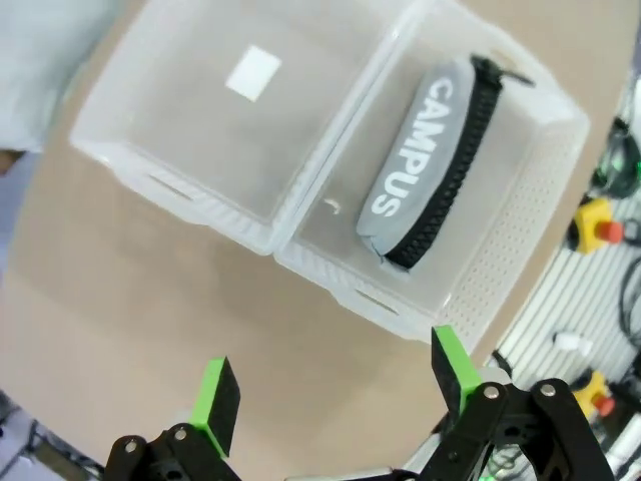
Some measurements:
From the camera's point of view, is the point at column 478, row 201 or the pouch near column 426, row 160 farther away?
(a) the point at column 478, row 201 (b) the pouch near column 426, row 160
(a) the point at column 478, row 201
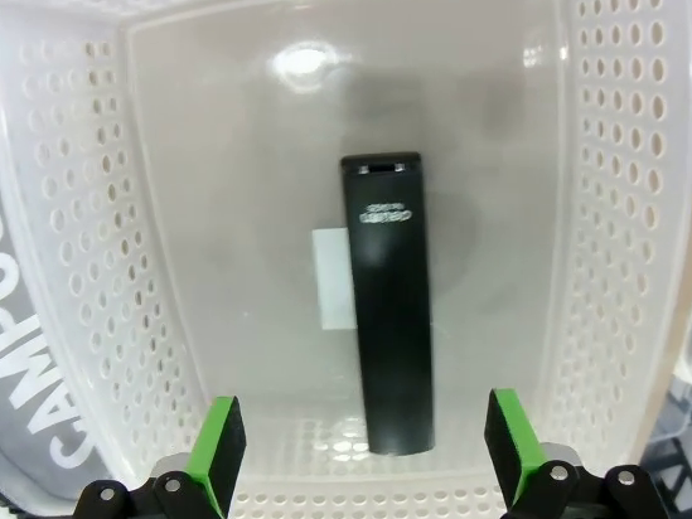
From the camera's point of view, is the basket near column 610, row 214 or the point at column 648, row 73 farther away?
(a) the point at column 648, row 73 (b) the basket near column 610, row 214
(b) the basket near column 610, row 214
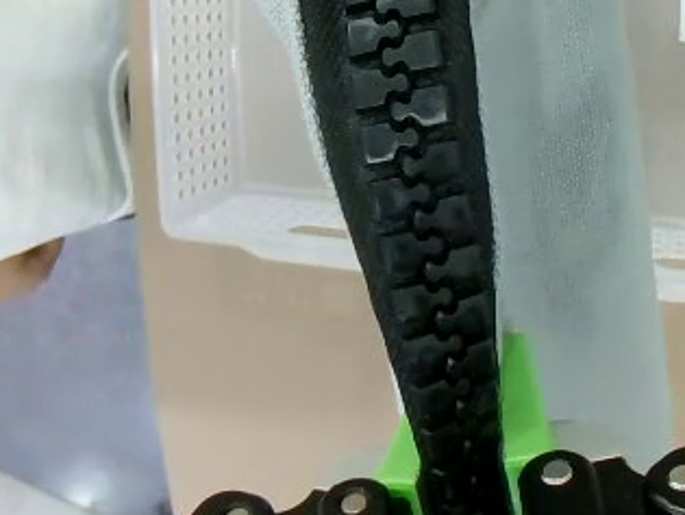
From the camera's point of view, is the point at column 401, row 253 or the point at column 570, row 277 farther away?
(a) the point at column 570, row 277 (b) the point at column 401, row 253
(a) the point at column 570, row 277
